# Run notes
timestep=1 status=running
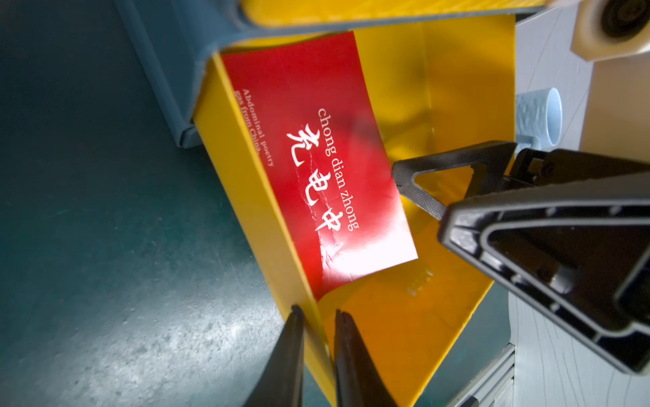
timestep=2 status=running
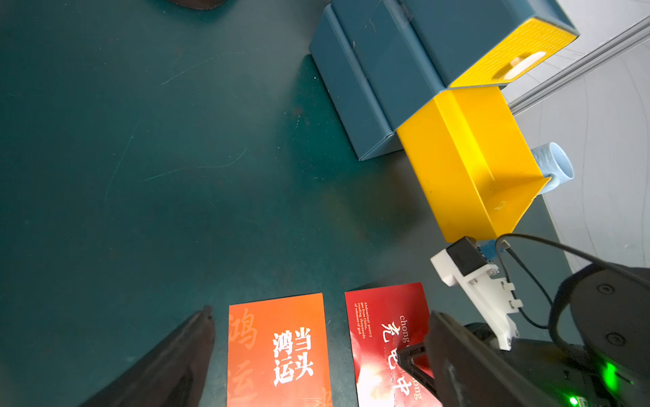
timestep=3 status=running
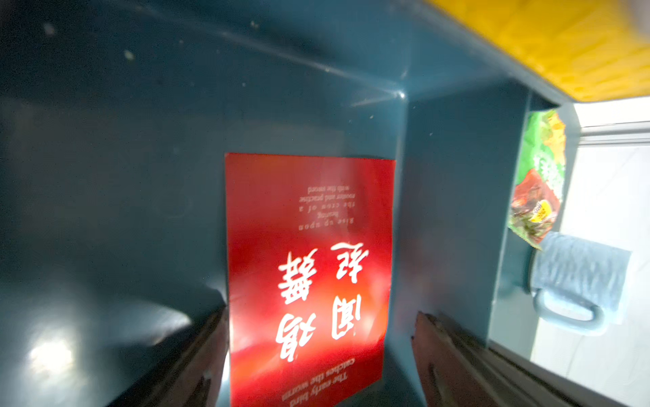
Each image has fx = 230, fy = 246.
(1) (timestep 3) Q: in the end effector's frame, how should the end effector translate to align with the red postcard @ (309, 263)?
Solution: Depth aside, aligning with the red postcard @ (309, 263) needs a move of 6 millimeters left and 16 millimeters up.
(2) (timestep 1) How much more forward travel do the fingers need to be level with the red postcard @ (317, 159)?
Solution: The remaining forward travel before the fingers are even with the red postcard @ (317, 159) is 47 millimeters.
